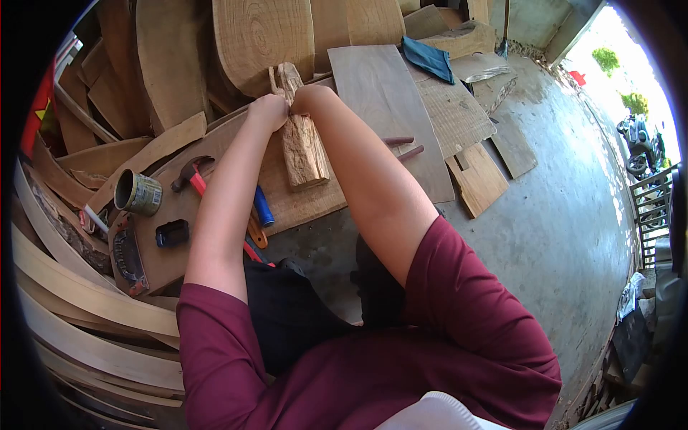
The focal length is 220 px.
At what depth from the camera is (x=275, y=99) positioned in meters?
0.36

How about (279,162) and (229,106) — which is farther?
(229,106)

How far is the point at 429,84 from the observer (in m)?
0.48

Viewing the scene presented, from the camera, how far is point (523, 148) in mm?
807

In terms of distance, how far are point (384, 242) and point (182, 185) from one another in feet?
1.61

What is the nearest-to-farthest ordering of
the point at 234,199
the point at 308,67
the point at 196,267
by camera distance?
the point at 196,267
the point at 234,199
the point at 308,67

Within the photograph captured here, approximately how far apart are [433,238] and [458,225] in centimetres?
66.1

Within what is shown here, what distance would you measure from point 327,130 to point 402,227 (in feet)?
0.54

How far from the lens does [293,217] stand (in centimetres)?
43.1

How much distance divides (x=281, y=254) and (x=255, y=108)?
504 mm

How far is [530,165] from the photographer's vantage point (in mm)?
804

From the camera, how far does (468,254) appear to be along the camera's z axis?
0.18m

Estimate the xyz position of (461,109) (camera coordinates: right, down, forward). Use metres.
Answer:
(0.307, -0.305, 0.483)

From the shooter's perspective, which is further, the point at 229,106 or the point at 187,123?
the point at 229,106

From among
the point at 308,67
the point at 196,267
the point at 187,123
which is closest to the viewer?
the point at 196,267

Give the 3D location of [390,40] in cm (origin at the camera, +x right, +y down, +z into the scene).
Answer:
(14.6, -62.8, 56.1)

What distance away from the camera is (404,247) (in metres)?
0.20

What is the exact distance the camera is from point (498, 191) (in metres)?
0.76

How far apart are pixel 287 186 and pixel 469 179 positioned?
68.8 centimetres

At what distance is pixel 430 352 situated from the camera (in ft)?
0.64

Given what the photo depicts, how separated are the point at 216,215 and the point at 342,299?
585 millimetres

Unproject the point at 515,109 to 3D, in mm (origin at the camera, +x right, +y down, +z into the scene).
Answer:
(970, -655, 877)
